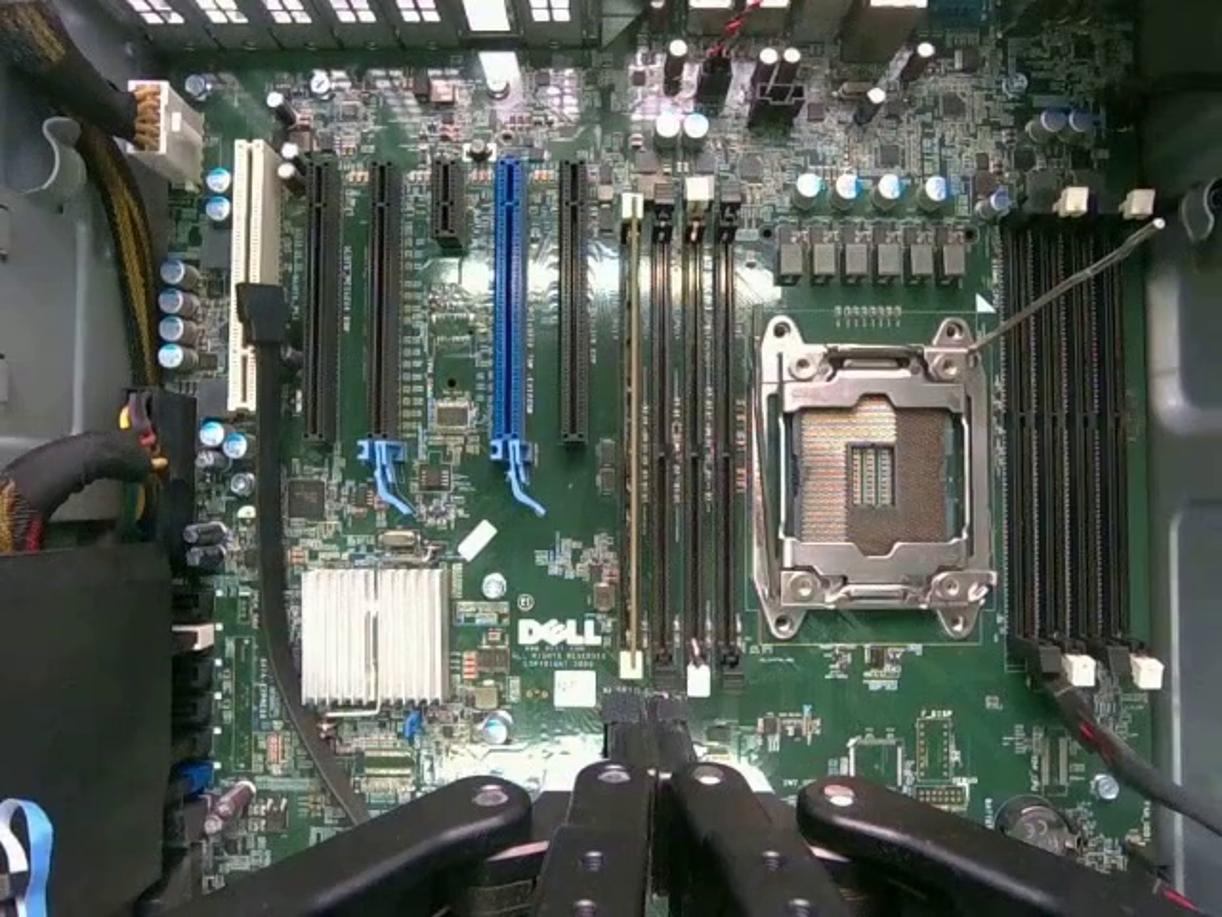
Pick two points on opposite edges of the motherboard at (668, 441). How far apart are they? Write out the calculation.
Actual size ≈ 30.4 cm
Edge pixels: (199, 450), (1142, 432)
Size in pixels = √((1142 - 199)² + (450 - 432)²) = 943 px
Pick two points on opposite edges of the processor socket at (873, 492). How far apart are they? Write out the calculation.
Actual size ≈ 8.3 cm
Edge pixels: (873, 346), (873, 608)
Size in pixels = 608 - 346 = 262 px
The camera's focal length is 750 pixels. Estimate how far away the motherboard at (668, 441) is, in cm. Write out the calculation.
Distance from the camera = focal length · actual size / size in pixels = 750 · 30.4 / 943 = 24.2 cm
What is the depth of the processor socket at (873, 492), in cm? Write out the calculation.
Distance from the camera = focal length · actual size / size in pixels = 750 · 8.3 / 262 = 23.8 cm
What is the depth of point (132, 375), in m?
0.241
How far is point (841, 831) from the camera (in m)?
0.096
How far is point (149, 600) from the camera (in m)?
0.211
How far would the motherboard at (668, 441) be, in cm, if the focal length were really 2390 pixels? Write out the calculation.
Distance from the camera = focal length · actual size / size in pixels = 2390 · 30.4 / 943 = 77.0 cm
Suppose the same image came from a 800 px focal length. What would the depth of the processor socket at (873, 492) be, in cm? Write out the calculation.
Distance from the camera = focal length · actual size / size in pixels = 800 · 8.3 / 262 = 25.3 cm
